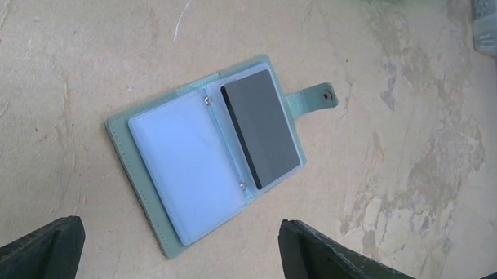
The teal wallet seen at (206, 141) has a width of 100 millimeters.
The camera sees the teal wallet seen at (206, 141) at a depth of 255 millimeters.
